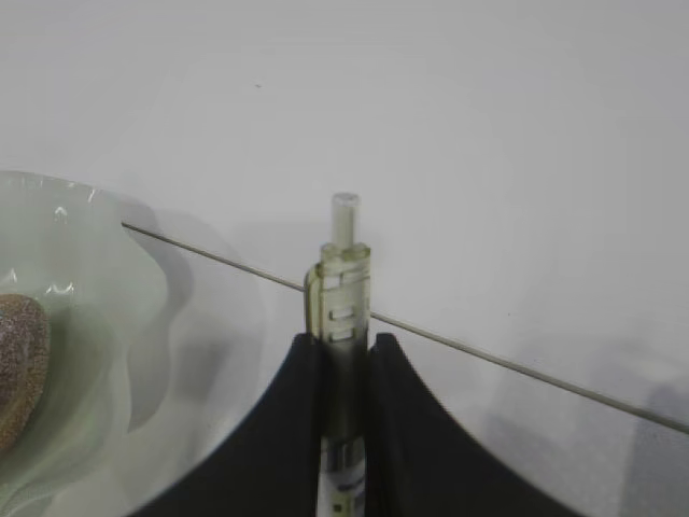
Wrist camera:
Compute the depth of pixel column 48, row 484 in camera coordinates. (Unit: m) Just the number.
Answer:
0.21
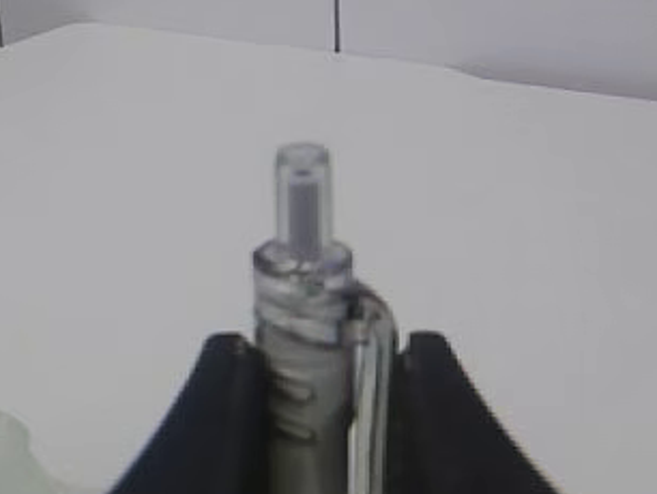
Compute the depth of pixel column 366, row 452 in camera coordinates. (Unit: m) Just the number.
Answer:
0.12
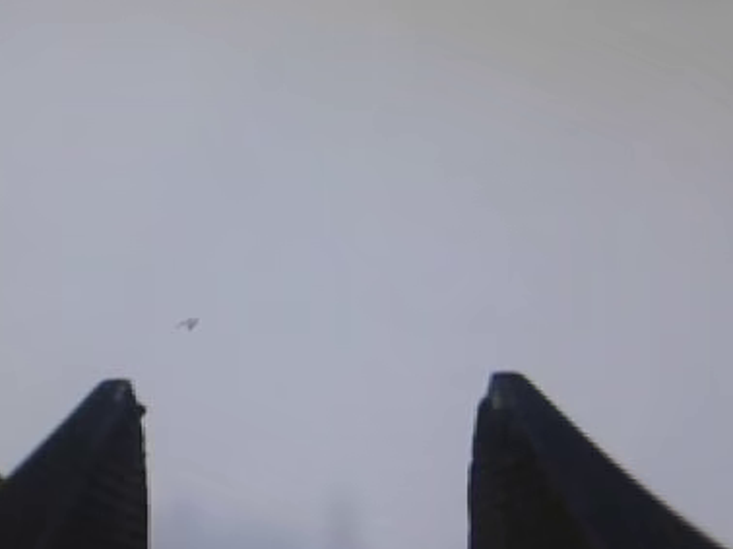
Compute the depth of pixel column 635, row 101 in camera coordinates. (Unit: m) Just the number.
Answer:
0.46
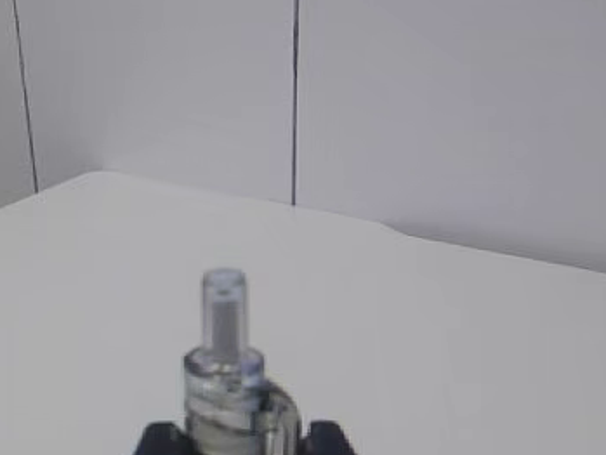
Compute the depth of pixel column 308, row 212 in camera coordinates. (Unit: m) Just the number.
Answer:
1.02
